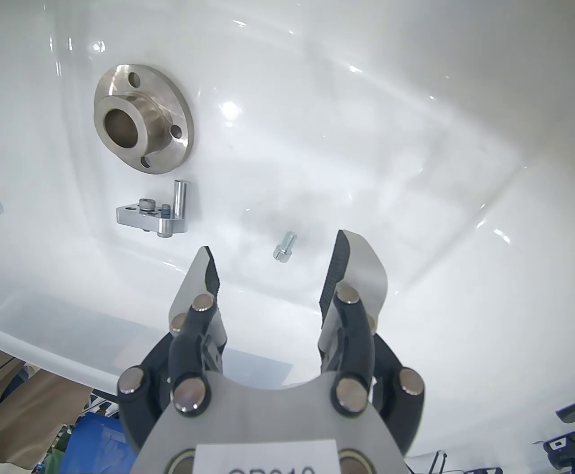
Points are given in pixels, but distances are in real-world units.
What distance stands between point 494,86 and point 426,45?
0.139ft

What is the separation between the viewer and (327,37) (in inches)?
3.71

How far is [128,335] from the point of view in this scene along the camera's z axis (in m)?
0.273

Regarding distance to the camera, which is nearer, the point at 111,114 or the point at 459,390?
the point at 111,114

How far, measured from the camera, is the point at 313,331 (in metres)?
0.230

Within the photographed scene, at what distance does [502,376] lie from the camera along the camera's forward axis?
250mm

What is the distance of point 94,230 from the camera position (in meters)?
0.182

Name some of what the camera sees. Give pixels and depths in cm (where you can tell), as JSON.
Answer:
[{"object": "loose bolt", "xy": [284, 247], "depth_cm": 16.6}, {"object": "steel flange", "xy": [143, 119], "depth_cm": 10.7}, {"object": "small bracket", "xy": [155, 214], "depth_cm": 15.0}, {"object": "clear bin", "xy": [404, 133]}]

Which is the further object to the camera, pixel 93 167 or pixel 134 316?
pixel 134 316

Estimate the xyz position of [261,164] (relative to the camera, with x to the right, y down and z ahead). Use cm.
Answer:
(-1.3, -4.3, 13.5)

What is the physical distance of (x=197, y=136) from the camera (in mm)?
128

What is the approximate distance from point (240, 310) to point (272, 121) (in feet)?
0.588

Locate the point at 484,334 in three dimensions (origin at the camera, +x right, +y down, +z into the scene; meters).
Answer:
(0.206, 0.102, 0.207)

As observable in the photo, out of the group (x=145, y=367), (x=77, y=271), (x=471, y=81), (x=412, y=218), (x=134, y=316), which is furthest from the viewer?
(x=134, y=316)

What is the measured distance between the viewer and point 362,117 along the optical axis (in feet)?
0.370

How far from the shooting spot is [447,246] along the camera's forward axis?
0.152 meters

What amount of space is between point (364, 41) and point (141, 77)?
0.114 meters

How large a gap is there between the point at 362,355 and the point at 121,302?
0.881 ft
